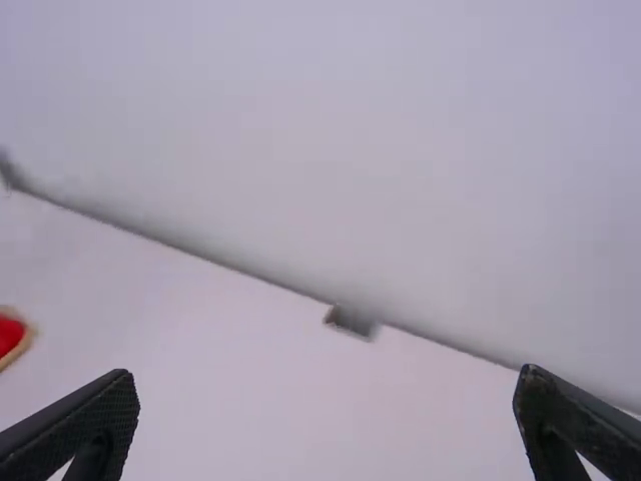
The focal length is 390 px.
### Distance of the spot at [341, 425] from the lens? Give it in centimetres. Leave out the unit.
39.1

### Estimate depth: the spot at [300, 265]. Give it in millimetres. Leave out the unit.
516

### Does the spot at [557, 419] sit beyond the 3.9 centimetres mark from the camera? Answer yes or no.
Yes

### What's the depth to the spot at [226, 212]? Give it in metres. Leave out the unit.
0.524

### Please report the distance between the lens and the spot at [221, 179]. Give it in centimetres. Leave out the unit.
48.7

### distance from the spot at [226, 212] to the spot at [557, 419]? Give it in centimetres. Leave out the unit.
48.6

